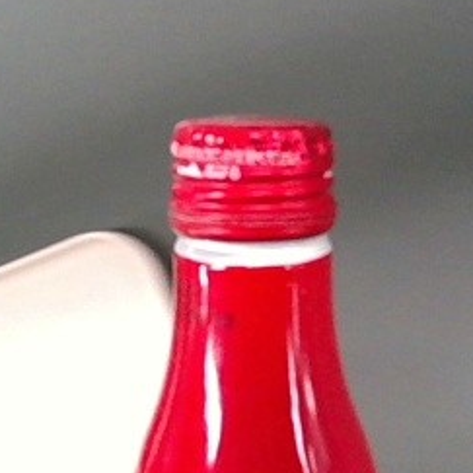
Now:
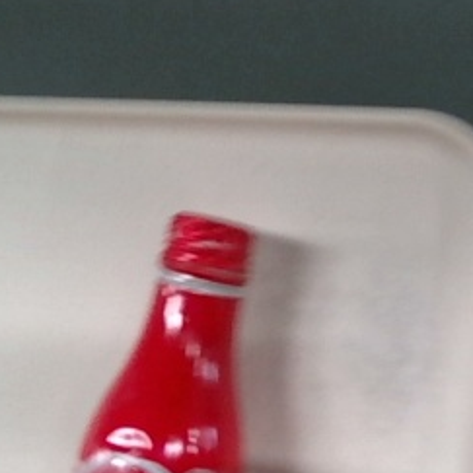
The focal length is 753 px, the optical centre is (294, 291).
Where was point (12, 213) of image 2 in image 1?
out of view
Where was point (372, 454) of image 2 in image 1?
hidden
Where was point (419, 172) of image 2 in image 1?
[122, 248]
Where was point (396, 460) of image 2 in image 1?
hidden
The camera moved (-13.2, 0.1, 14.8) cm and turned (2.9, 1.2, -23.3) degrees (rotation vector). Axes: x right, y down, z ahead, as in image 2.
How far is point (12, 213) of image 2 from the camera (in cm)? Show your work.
In image 1: out of view, so can't triangulate
Estimated depth ≈ 28.8 cm
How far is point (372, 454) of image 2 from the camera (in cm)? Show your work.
In image 1: hidden, so can't triangulate
Estimated depth ≈ 25.9 cm
